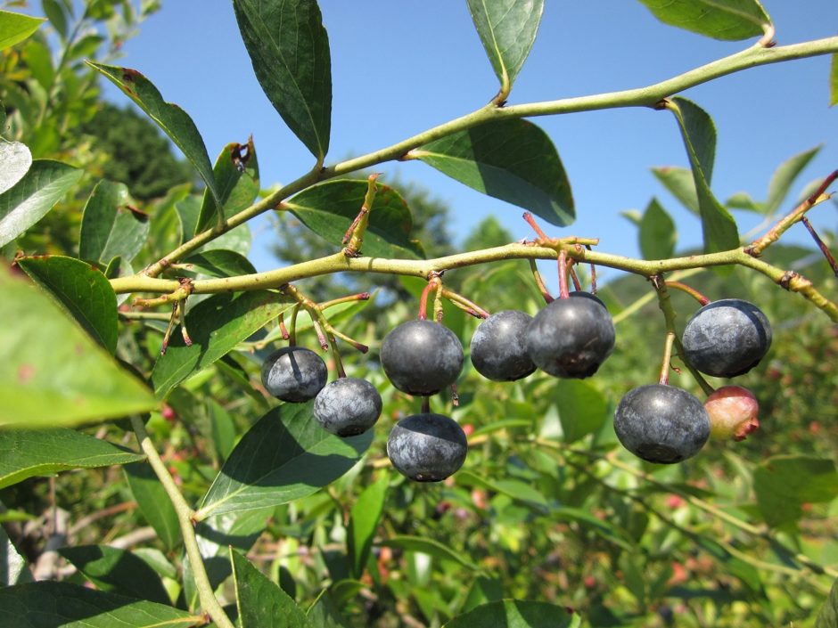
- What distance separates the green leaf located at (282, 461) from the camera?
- 17 cm
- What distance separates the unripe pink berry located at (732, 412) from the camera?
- 15 cm
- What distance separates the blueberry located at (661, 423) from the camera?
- 14 cm
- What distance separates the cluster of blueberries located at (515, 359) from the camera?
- 15 cm
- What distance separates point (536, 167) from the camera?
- 17 cm
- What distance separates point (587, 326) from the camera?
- 13 cm
